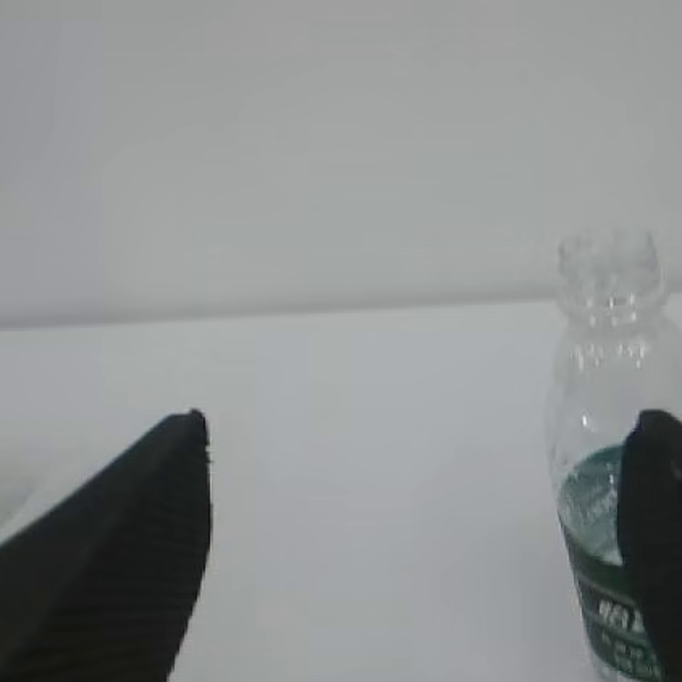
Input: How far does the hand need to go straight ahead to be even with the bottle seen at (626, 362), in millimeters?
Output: Around 119mm
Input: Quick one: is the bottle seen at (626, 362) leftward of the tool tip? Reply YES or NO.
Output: NO
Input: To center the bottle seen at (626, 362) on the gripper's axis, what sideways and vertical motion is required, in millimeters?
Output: Right by 72mm, down by 57mm
